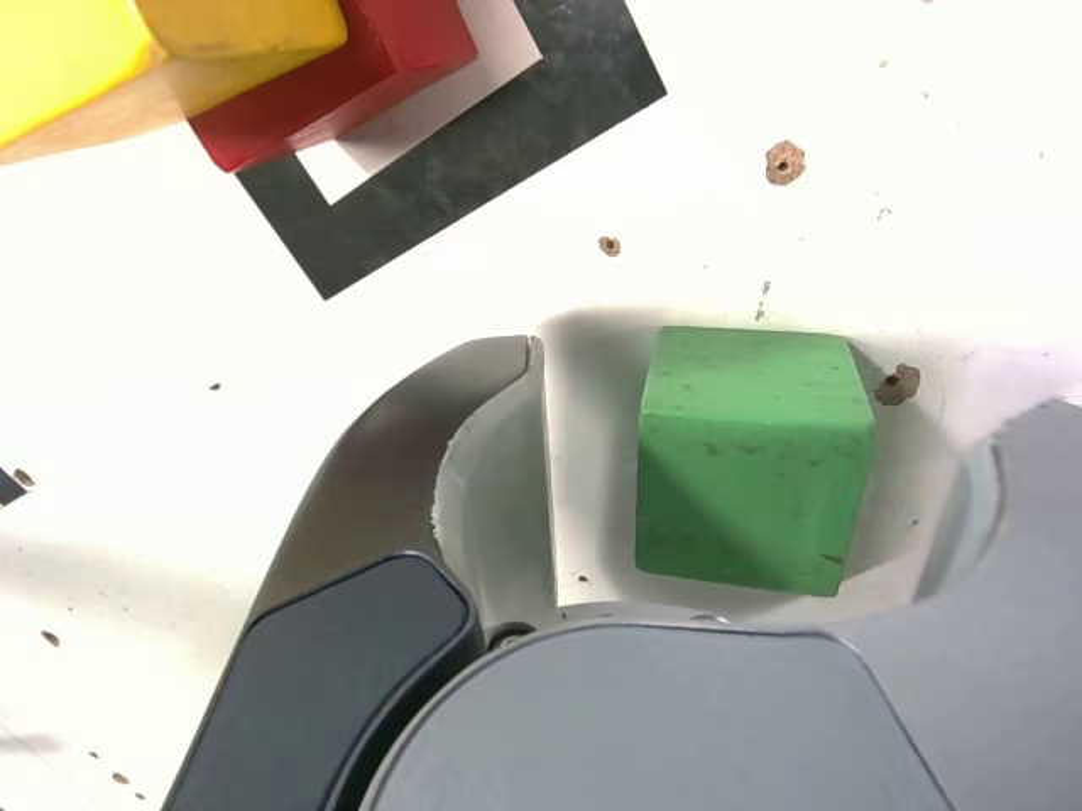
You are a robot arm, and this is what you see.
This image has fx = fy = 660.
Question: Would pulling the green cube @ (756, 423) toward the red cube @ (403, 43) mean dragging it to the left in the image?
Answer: Yes

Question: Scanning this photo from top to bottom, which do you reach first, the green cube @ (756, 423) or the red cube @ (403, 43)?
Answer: The red cube

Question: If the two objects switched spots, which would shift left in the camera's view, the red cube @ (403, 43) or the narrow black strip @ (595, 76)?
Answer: The narrow black strip

